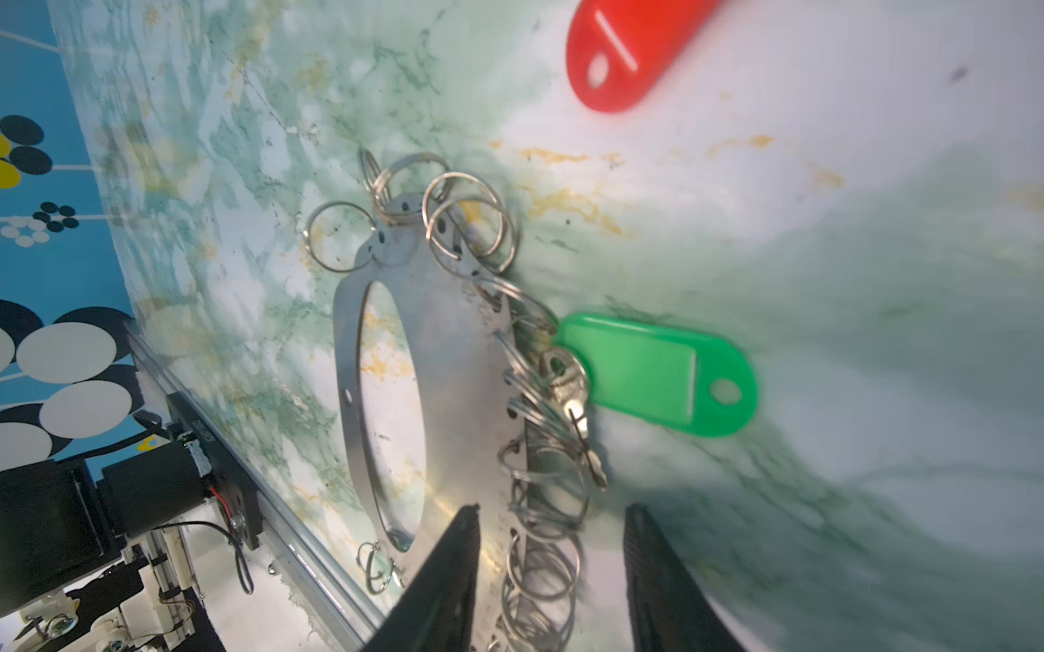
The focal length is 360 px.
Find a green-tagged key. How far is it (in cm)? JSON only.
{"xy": [672, 376], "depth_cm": 8.0}
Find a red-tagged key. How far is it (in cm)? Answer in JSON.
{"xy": [628, 37], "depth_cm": 6.9}
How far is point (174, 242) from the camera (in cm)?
28.3
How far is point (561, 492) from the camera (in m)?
0.109
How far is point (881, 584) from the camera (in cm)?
6.9
